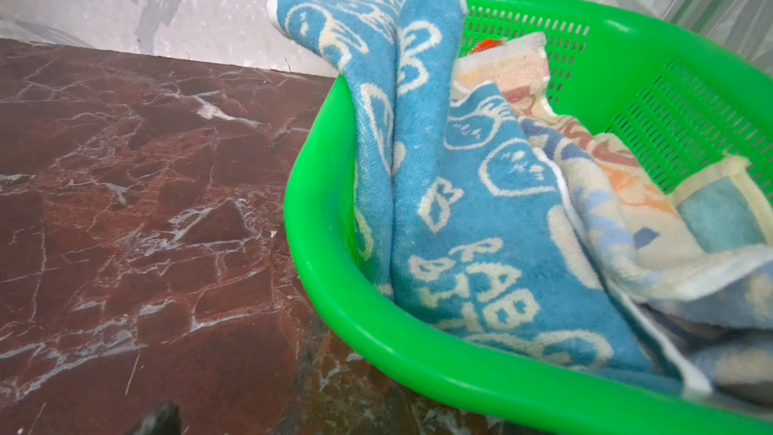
| left or right the green basket located at (647, 83) | Right |
| the green basket located at (647, 83) depth (from camera) | 288 mm |
| the green basket located at (647, 83) height off gripper centerline, wrist view | Up: 67 mm |
